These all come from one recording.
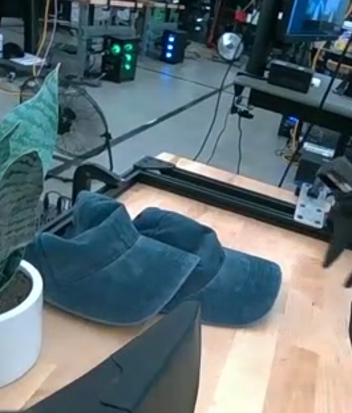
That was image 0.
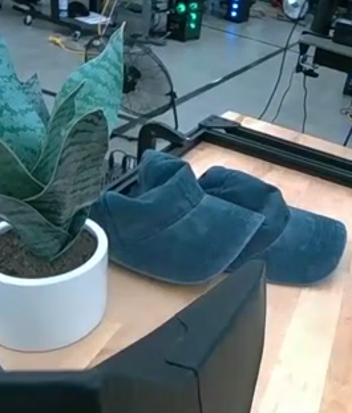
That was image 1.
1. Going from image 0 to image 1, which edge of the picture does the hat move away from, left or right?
Left
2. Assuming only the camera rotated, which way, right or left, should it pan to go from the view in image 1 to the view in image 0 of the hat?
Right
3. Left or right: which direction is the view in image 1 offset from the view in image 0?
Left
